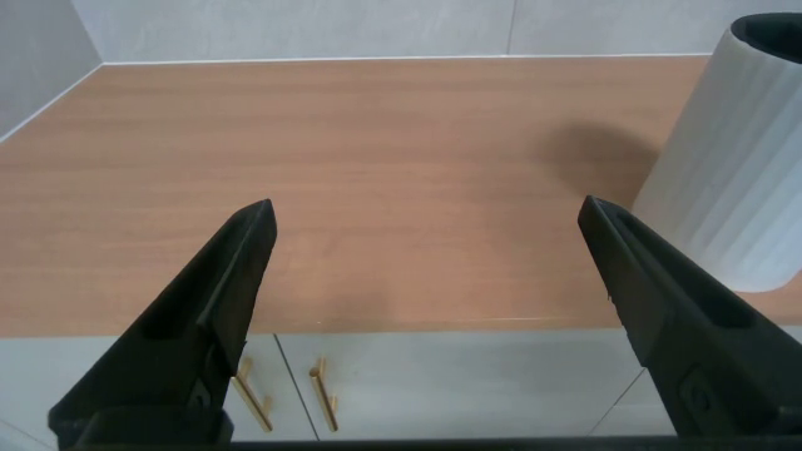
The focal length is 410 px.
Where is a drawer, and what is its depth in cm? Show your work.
Pixel: (441, 383)
Edge pixels: (298, 387), (630, 382)
Size in the image = √((630 - 298)² + (387 - 382)²) = 332 px
True size ≈ 40.6 cm
Depth = focal length × true size / size in the image = 410 × 40.6 / 332 = 50.1 cm
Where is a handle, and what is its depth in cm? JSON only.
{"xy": [260, 409], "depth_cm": 47.2}
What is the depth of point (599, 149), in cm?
57.1
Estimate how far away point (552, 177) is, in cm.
52.3
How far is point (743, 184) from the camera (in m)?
0.327
